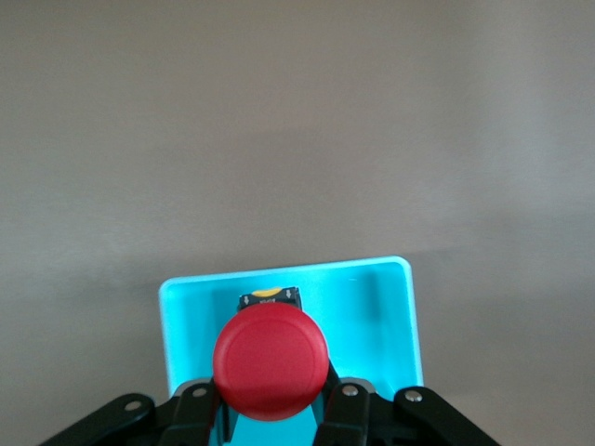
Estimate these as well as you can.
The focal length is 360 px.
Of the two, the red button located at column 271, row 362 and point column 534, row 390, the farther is point column 534, row 390.
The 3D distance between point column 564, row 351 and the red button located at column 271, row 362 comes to 26 cm.
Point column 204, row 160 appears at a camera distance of 28 cm.
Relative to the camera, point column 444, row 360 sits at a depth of 27 cm.
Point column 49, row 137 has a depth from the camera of 28 cm.
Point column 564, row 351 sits 27 cm from the camera.
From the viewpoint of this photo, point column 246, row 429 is 23 cm away.
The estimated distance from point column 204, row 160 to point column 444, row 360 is 24 cm.
